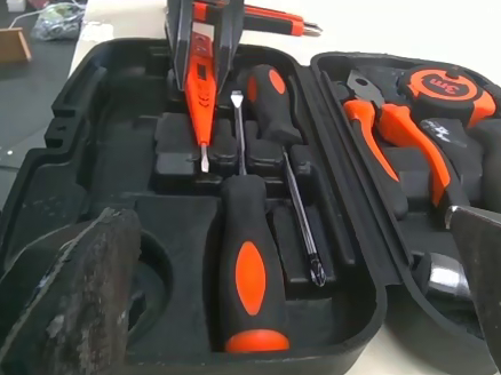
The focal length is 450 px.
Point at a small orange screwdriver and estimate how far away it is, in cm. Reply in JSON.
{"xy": [200, 87], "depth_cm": 26.4}
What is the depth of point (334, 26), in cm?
48.6
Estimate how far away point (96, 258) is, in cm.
7.4
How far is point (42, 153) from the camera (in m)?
0.207
